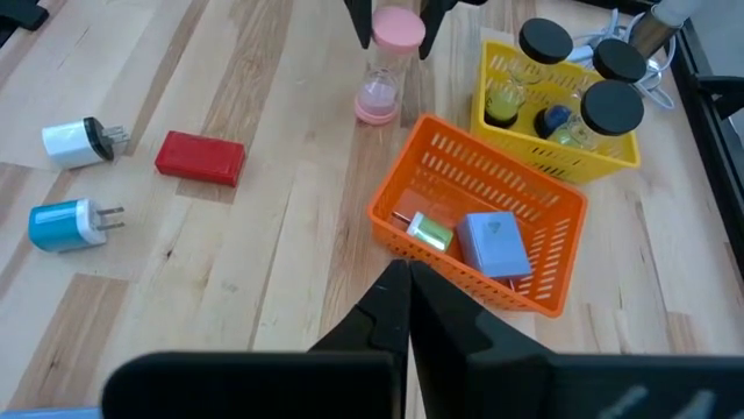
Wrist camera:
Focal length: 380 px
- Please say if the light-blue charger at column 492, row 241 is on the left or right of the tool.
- right
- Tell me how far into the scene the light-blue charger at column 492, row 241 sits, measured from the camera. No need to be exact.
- about 31 cm
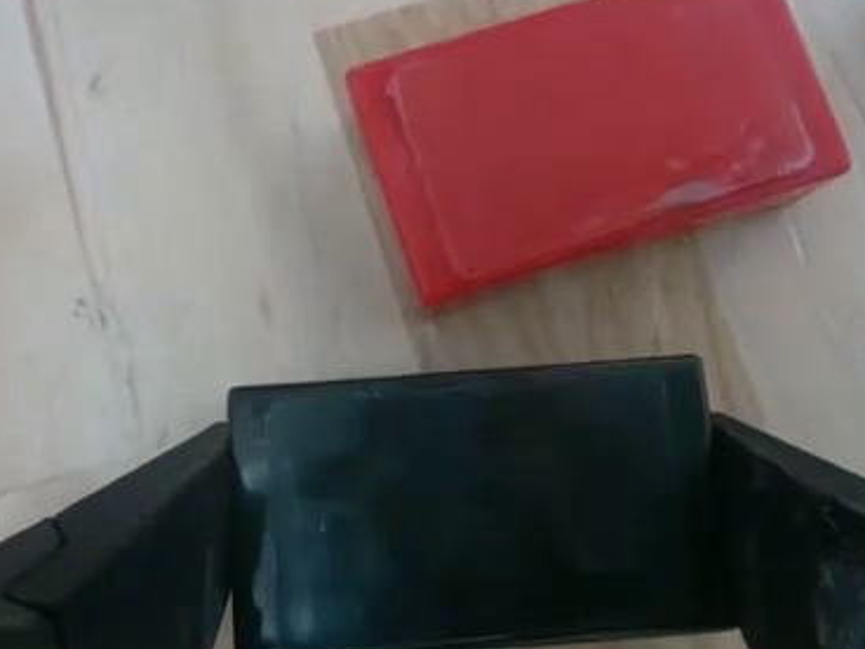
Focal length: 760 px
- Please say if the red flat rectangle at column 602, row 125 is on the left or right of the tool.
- right
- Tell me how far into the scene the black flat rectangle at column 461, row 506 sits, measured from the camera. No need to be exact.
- about 9 cm
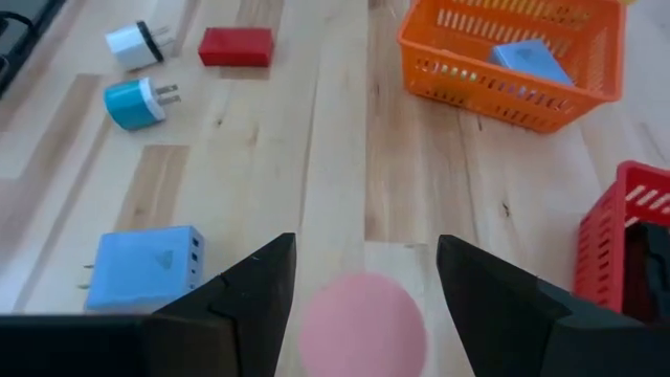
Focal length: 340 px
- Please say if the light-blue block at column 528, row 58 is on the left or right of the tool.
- right
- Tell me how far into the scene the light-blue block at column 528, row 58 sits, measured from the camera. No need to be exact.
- about 27 cm
